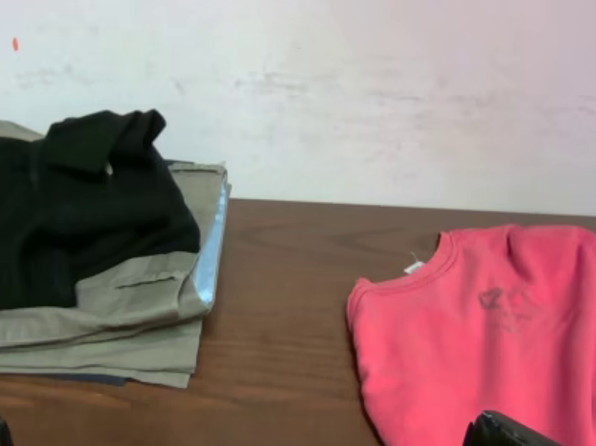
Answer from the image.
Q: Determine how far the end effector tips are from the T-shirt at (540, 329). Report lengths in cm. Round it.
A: 41 cm
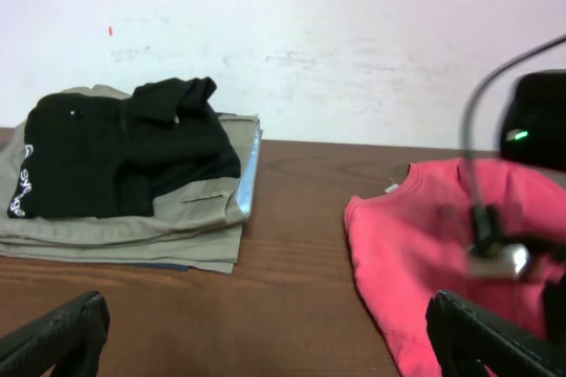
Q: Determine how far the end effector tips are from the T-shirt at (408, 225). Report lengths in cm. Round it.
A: 35 cm
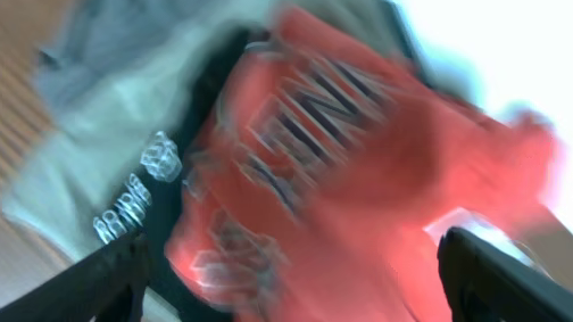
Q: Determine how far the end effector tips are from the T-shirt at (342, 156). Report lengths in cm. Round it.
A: 11 cm
